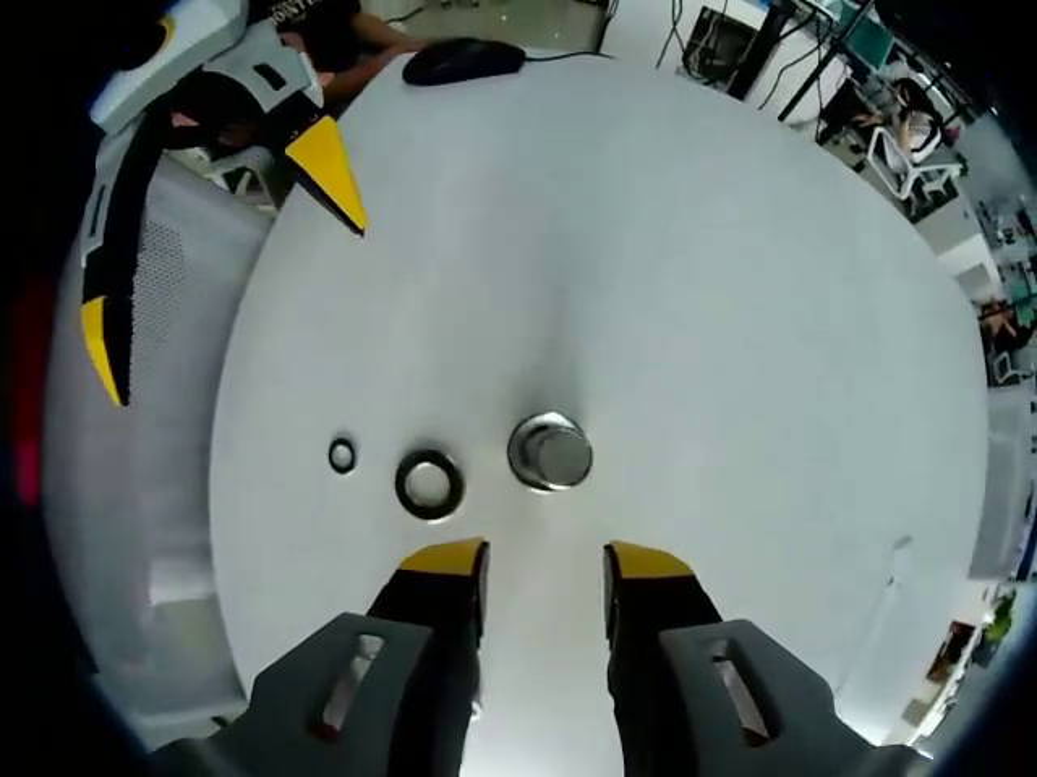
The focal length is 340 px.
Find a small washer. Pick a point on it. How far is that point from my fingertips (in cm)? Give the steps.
Where the fingertips would meet: pixel (542, 552), depth ≈ 12.5 cm
Small washer: pixel (423, 462), depth ≈ 15.6 cm
Forward = object depth − fingertip depth = 15.6 − 12.5 = 3.1 cm
Right of the fingertips ≈ -5.5 cm
Down from the fingertips ≈ -3.0 cm
Total distance = √(forward² + right² + down²) = √(3.1² + (-5.5)² + (-3.0)²) = 7.0 cm
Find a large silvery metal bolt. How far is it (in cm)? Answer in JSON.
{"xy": [548, 449], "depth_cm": 9.6}
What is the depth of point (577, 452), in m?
0.096
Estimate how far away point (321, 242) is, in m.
0.174
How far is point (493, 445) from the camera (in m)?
0.160
